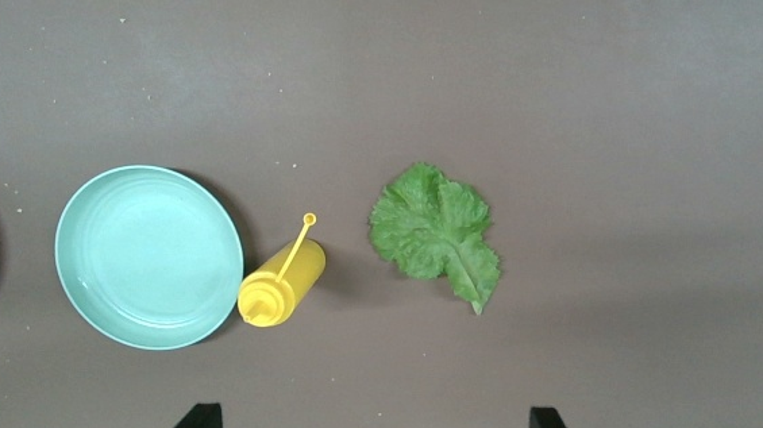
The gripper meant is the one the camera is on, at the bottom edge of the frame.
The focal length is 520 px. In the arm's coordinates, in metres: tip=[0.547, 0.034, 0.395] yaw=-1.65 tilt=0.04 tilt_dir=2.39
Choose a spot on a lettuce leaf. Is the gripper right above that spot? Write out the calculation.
Lettuce leaf: at (436, 234)
Going straight down, the gripper lands at: (411, 231)
Gap right in the picture ≈ 0.027 m
Gap up in the picture ≈ -0.003 m
Picture right, in the arm's axes = (cos(yaw), sin(yaw)) = (cos(-1.65), sin(-1.65)) = (-0.079, -0.997)
Picture up, in the arm's axes = (-sin(yaw), cos(yaw)) = (0.997, -0.079)
Move = gap right × picture right + gap up × picture up = 0.027 × (-0.079, -0.997) + (-0.003) × (0.997, -0.079) = (-0.005, -0.027) m
Target = tip + move = (0.547, 0.034) + (-0.005, -0.027) = (0.542, 0.007) m
Length of the move = √((-0.005)² + (-0.027)²) = 0.027 m
Lined up (within 0.02 m)? 0.027 ≥ 0.02, so no
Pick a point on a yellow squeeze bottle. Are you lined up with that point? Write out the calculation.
Yellow squeeze bottle: at (282, 286)
Going straight down, the gripper lands at: (411, 231)
Gap right in the picture ≈ -0.099 m
Gap up in the picture ≈ -0.023 m
Picture right, in the arm's axes = (cos(yaw), sin(yaw)) = (cos(-1.65), sin(-1.65)) = (-0.079, -0.997)
Picture up, in the arm's axes = (-sin(yaw), cos(yaw)) = (0.997, -0.079)
Move = gap right × picture right + gap up × picture up = -0.099 × (-0.079, -0.997) + (-0.023) × (0.997, -0.079) = (-0.015, 0.101) m
Target = tip + move = (0.547, 0.034) + (-0.015, 0.101) = (0.532, 0.135) m
Length of the move = √((-0.015)² + 0.101²) = 0.102 m
Lined up (within 0.02 m)? 0.102 ≥ 0.02, so no
